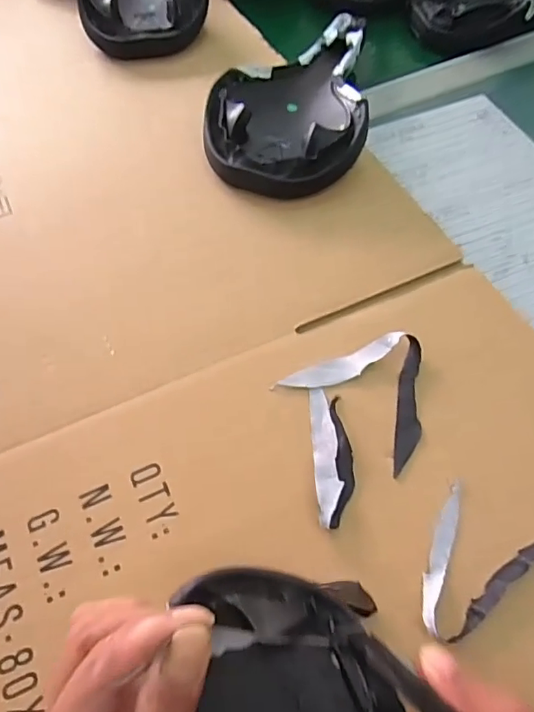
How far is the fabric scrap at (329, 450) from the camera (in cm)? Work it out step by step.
Opposite edges: (321, 388), (333, 529)
Real size ≈ 9.0 cm
Size in the image = √((333 - 321)² + (529 - 388)²) = 142 px
Focal length ≈ 530 px
Depth = focal length × real size / size in the image = 530 × 9.0 / 142 = 33.6 cm
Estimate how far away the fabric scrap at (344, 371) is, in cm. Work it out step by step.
Opposite edges: (279, 382), (399, 475)
Real size ≈ 10.4 cm
Size in the image = √((399 - 279)² + (475 - 382)²) = 152 px
Depth = focal length × real size / size in the image = 530 × 10.4 / 152 = 36.3 cm
